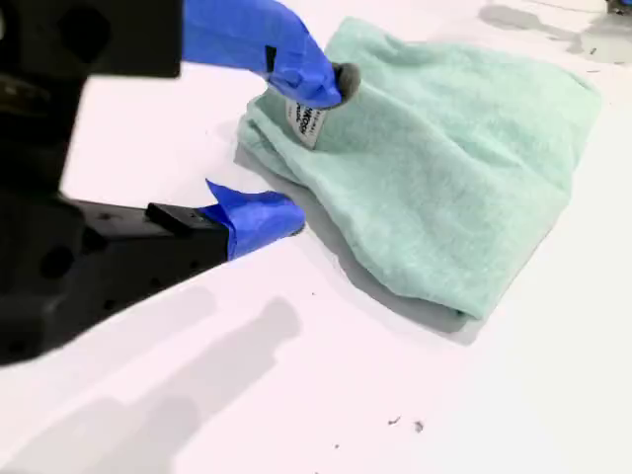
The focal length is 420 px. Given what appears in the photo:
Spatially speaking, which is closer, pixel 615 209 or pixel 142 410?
pixel 142 410

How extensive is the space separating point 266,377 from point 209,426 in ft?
0.06

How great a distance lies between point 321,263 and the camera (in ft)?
0.49

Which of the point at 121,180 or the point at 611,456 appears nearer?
the point at 611,456

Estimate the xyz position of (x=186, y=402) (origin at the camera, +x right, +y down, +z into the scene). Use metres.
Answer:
(-0.041, 0.052, 0.117)

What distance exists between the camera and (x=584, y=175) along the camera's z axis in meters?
0.19

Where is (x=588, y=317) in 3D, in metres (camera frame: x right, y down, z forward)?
(0.079, 0.031, 0.137)

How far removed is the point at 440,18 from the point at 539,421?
0.949 ft

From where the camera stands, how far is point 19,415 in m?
0.11

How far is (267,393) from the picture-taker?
11.9 cm

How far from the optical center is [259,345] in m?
0.13

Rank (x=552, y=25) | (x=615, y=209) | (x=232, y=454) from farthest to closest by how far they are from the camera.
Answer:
1. (x=552, y=25)
2. (x=615, y=209)
3. (x=232, y=454)

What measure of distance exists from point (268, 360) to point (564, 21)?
32.0 centimetres

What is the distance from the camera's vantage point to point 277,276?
14.6 cm

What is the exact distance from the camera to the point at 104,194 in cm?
17.1

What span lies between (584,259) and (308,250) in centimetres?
9.8

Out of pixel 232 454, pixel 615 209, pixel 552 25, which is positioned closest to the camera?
pixel 232 454

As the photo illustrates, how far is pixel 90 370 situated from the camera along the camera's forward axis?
12.2 centimetres

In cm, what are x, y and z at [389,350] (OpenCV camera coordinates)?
(1.6, 4.1, 12.9)

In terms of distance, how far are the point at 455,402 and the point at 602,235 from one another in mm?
94

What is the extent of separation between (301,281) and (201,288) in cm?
3.3

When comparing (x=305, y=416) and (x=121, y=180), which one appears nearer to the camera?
(x=305, y=416)

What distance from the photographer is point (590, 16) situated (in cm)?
30.7
